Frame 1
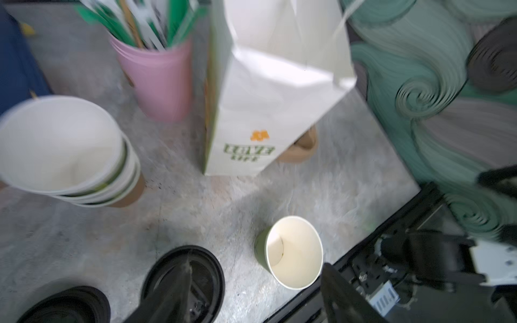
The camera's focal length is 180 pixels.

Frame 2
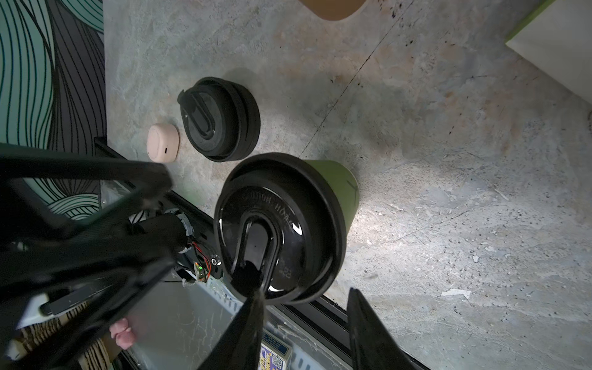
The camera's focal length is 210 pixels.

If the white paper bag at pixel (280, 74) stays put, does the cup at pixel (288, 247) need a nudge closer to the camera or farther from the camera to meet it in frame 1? Closer
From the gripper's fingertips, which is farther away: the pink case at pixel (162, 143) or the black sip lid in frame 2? The pink case
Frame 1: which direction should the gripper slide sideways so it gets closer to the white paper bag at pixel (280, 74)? Right
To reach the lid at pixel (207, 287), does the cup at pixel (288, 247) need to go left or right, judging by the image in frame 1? Left
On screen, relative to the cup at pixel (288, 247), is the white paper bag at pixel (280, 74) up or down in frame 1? Up
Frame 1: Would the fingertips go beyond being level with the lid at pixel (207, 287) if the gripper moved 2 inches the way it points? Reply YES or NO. NO
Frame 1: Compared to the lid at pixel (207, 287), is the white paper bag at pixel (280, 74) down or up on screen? Up
